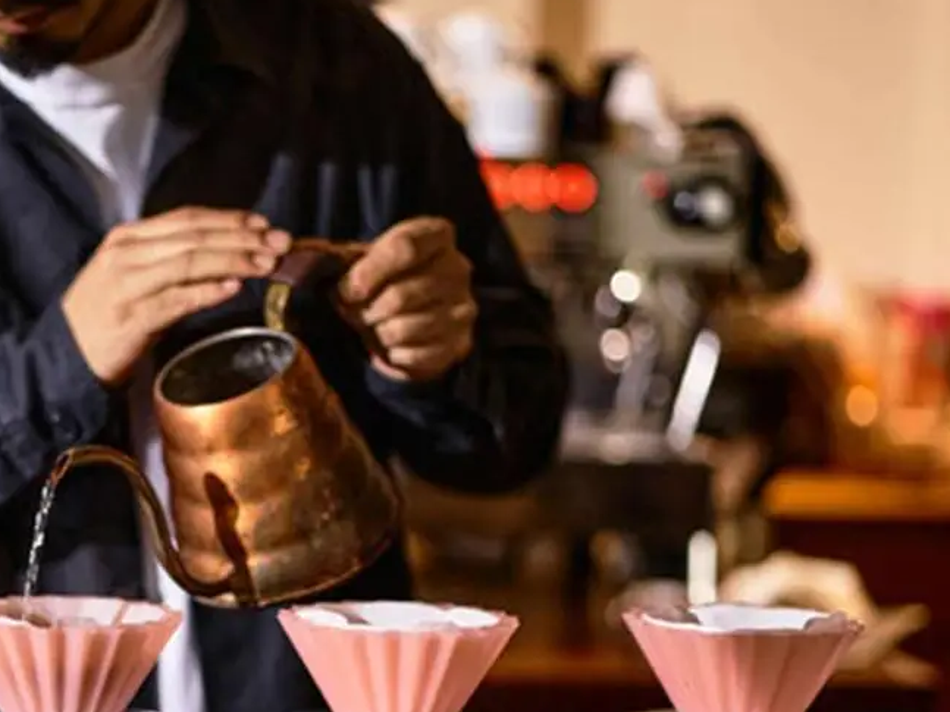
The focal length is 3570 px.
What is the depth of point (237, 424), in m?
1.955
